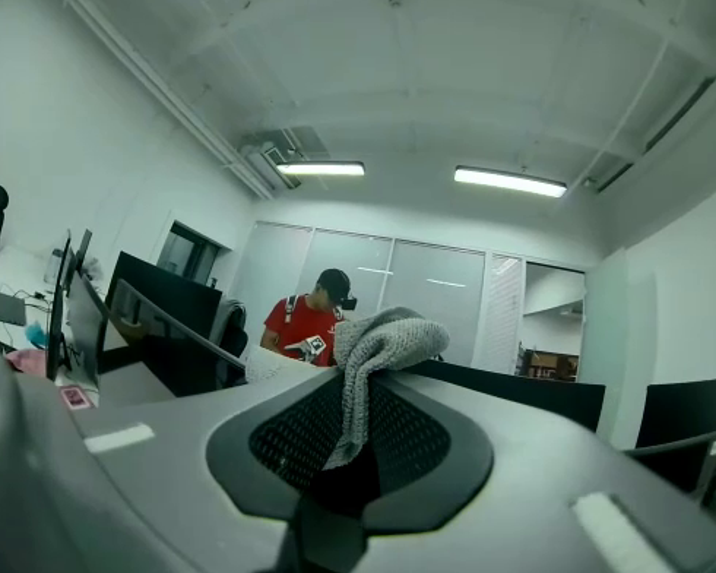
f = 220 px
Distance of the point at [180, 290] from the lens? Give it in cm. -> 72.1
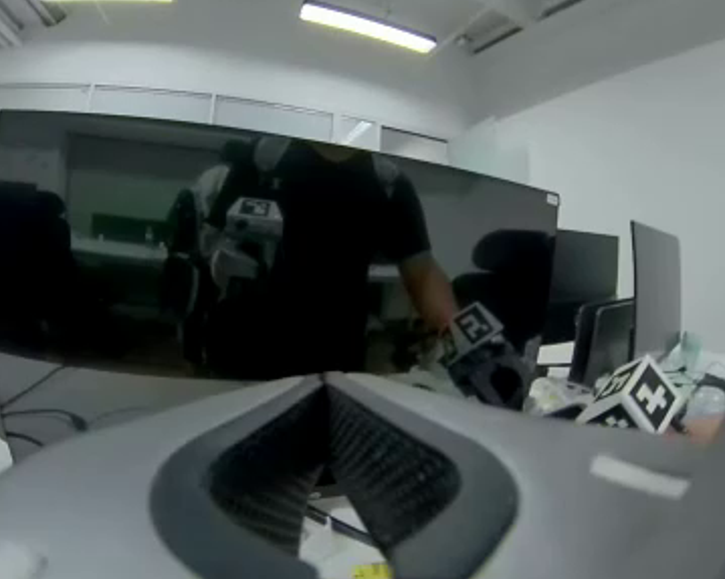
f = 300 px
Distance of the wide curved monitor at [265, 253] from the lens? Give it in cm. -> 23.9
